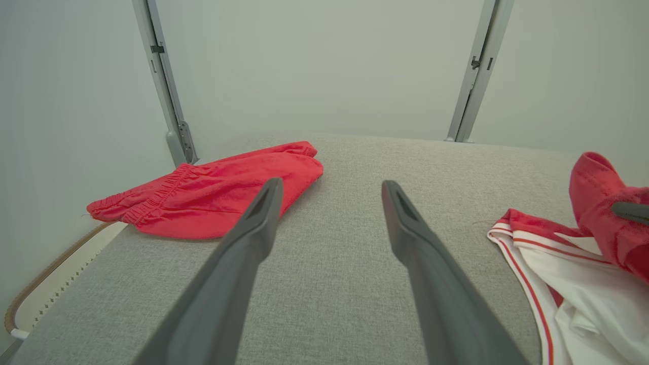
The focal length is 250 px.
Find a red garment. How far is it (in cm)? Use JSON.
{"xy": [188, 206], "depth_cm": 28.6}
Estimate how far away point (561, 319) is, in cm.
19.6
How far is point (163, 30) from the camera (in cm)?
76.6
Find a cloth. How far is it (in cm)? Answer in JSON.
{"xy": [586, 297], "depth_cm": 18.4}
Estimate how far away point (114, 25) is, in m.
0.57
